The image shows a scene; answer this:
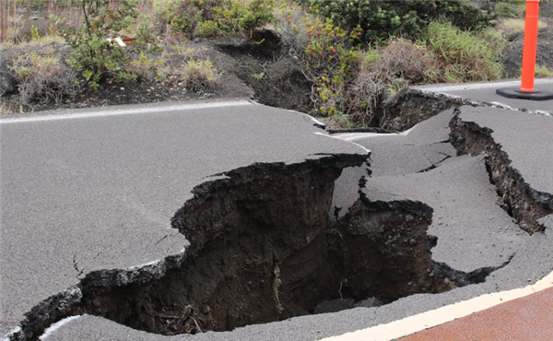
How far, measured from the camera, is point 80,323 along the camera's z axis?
2549 millimetres

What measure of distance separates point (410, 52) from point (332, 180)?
5066mm

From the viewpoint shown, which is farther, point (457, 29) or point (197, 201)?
point (457, 29)

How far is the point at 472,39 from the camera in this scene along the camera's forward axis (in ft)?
32.8

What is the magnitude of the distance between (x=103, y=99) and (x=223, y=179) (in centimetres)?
366

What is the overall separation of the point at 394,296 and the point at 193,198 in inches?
80.1

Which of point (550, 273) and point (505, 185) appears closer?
point (550, 273)

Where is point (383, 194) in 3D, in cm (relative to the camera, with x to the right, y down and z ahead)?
(90, 20, 480)

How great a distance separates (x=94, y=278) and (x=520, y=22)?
16634 mm

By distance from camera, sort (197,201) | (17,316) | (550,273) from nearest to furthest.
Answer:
1. (17,316)
2. (550,273)
3. (197,201)

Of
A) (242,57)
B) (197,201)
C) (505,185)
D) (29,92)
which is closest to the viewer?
(197,201)

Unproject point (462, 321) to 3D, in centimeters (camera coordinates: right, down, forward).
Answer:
(88, 72, 273)

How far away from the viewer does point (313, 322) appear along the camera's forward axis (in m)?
2.68

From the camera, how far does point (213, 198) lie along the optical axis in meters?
4.11

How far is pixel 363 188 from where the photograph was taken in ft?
16.5

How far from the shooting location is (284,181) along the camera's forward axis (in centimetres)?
451

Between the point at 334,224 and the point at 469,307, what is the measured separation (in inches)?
95.1

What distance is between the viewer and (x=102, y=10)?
23.9 ft

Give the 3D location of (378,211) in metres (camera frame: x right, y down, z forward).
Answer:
(0.85, 0.34, 4.81)

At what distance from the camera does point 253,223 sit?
15.3 feet

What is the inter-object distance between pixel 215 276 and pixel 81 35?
4498 mm

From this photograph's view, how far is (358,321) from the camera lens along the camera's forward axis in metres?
2.68
